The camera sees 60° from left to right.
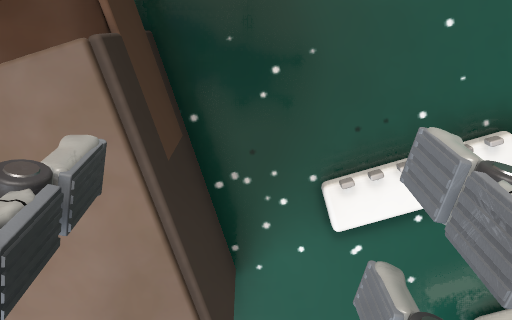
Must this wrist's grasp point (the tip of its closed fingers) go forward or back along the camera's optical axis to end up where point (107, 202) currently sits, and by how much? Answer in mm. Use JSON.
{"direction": "forward", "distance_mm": 97}

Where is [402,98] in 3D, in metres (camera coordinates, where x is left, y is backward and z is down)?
(-0.119, -0.362, -0.050)

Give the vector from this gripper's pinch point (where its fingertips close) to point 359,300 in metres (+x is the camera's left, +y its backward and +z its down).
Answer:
(-0.042, -0.023, 0.037)

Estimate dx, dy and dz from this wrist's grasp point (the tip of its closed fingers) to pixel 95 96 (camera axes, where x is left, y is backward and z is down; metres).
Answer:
(0.079, -0.080, -0.049)

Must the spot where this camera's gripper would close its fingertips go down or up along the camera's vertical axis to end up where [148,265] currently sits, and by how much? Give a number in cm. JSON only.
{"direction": "down", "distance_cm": 4.4}

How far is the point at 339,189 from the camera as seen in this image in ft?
1.204

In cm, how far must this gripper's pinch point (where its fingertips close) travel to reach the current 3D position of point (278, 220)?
24.9

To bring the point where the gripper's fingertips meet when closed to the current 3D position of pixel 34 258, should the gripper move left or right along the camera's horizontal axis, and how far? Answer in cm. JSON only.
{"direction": "left", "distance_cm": 4.9}

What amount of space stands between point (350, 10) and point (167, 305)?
0.814 feet

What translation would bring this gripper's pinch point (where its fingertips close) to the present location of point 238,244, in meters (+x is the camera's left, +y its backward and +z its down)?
(0.013, -0.251, 0.059)

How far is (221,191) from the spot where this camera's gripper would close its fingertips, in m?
0.238

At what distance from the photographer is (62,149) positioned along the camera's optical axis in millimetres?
134

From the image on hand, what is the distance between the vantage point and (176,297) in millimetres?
261

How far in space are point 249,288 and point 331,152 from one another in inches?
5.79

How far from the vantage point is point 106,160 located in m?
0.236

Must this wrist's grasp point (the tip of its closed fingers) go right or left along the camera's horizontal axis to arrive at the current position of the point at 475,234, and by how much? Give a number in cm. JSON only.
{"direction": "right", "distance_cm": 5.6}

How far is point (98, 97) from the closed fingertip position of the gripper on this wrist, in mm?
121

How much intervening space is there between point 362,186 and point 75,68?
23.8cm

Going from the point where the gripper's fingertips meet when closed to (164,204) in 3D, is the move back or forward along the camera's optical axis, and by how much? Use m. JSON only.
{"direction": "forward", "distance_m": 0.104}

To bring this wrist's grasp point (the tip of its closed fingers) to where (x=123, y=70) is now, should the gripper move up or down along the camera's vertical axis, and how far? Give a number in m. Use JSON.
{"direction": "up", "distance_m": 0.066}
